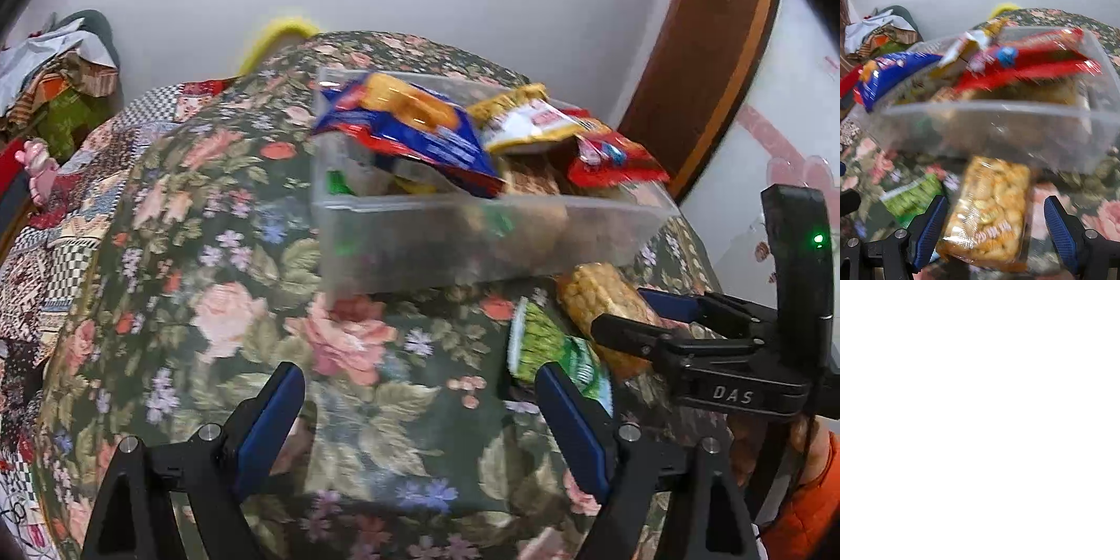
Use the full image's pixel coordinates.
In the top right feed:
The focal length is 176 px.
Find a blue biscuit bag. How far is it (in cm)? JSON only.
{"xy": [892, 73], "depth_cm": 12.8}
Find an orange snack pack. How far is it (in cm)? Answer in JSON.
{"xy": [991, 215], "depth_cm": 10.5}
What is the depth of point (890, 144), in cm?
18.4
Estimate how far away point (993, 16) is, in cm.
113.3
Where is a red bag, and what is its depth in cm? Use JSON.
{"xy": [1028, 61], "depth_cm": 8.9}
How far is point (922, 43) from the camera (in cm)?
21.2
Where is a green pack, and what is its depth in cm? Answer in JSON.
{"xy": [912, 198], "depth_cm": 13.3}
